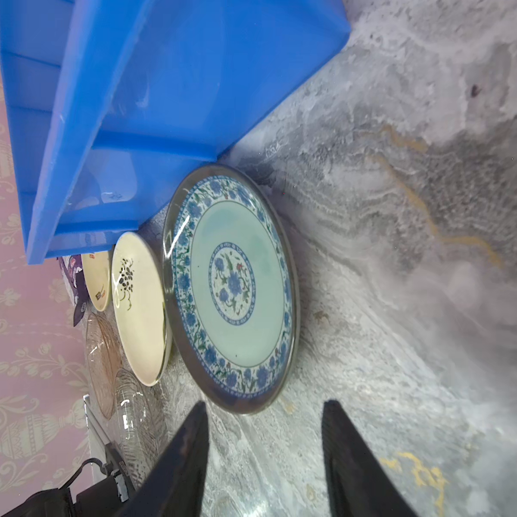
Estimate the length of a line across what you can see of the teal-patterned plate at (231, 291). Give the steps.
Actual size: about 14.5 cm
Edges: (220, 165), (241, 412)
Apparent size = sqrt((241 - 220)^2 + (412 - 165)^2) = 248 px
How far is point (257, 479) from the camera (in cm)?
20.7
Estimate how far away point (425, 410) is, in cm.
11.7
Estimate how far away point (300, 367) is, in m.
0.17
